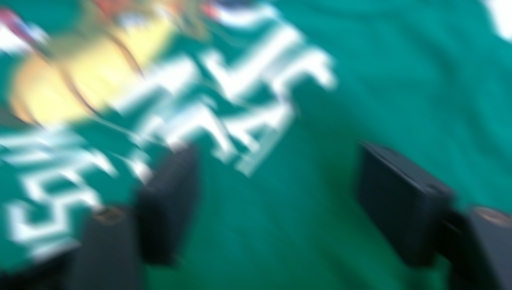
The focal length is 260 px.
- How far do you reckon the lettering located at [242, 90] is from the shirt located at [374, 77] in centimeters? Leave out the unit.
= 7.9
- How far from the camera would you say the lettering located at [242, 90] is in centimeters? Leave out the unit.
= 15.0
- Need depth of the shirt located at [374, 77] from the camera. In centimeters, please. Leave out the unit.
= 15.4
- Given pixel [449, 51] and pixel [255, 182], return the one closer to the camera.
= pixel [255, 182]
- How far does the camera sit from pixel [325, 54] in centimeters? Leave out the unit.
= 16.3
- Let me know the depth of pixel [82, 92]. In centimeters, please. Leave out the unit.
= 15.0
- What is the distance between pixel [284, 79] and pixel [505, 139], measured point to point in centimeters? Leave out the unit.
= 11.9
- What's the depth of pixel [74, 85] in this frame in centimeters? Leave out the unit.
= 15.2
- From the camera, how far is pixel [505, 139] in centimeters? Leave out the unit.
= 13.5
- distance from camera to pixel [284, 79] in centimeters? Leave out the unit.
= 15.4
